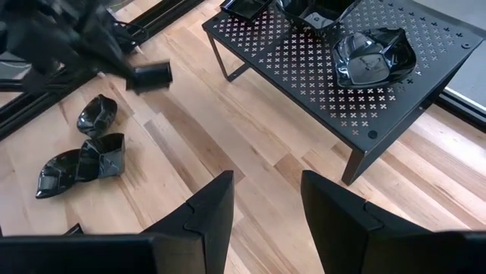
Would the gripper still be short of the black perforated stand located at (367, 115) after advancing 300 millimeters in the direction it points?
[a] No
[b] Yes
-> a
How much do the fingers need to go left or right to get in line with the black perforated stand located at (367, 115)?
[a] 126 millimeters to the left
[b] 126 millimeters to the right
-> b
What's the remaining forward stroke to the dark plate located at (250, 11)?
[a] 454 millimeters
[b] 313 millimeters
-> b
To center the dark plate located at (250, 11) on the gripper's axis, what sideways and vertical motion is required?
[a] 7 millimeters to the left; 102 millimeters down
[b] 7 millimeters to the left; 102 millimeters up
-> b
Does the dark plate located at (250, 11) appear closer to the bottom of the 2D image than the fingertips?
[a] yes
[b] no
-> b
